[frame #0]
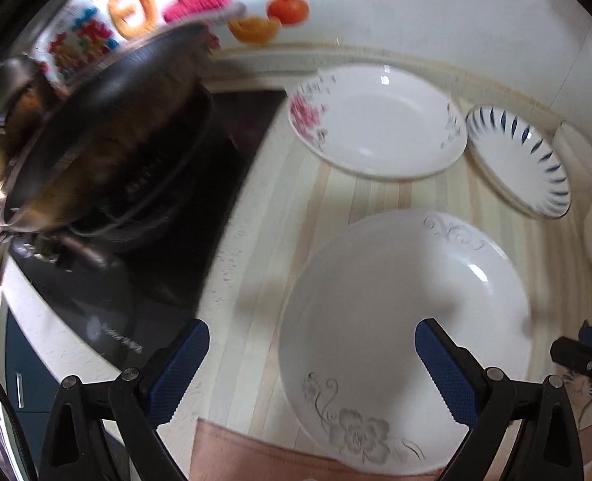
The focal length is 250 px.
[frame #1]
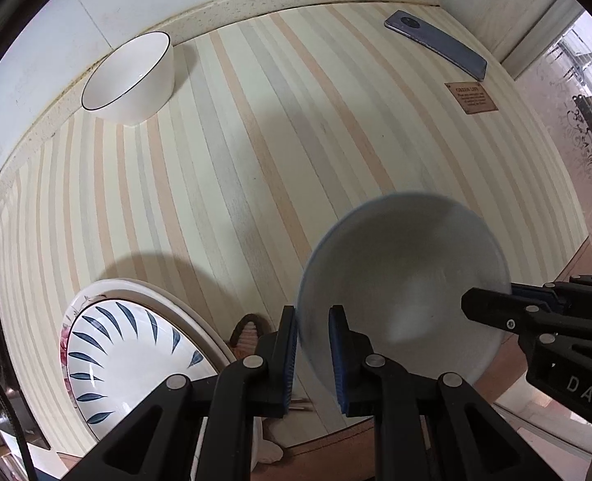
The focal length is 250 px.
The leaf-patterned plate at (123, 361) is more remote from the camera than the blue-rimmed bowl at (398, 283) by 23 millimetres.
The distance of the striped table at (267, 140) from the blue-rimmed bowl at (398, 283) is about 164 millimetres.
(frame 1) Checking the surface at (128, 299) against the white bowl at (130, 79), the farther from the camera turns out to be the white bowl at (130, 79).
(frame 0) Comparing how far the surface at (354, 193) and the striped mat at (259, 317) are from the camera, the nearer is the striped mat at (259, 317).
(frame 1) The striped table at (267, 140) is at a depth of 215 millimetres.
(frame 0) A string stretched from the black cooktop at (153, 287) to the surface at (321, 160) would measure 252 millimetres.
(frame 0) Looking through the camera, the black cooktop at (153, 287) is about 256 millimetres away.
